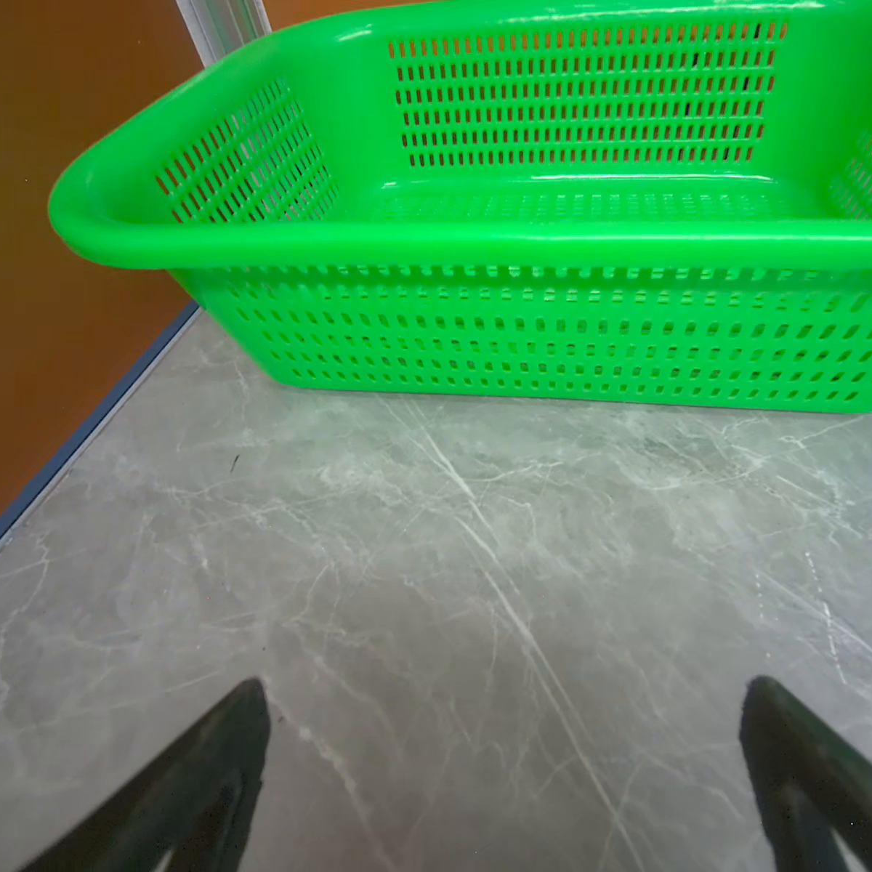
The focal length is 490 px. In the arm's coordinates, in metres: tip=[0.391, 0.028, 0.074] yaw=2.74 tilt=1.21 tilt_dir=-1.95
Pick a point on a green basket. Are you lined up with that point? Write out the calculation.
Green basket: at (707, 204)
Spot straight below the gripper: (516, 774)
Gap right in the image ≈ 0.128 m
Gap up in the image ≈ 0.284 m
Image right, in the arm's axes = (cos(yaw), sin(yaw)) = (cos(2.74), sin(2.74)) = (-0.920, 0.391)
Image up, in the arm's axes = (-sin(yaw), cos(yaw)) = (-0.391, -0.920)
Move = gap right × image right + gap up × image up = 0.128 × (-0.920, 0.391) + 0.284 × (-0.391, -0.920) = (-0.229, -0.211) m
Target = tip + move = (0.391, 0.028) + (-0.229, -0.211) = (0.162, -0.183) m
Distance to move = √((-0.229)² + (-0.211)²) = 0.311 m
Lined up (within 0.02 m)? 0.311 ≥ 0.02, so no
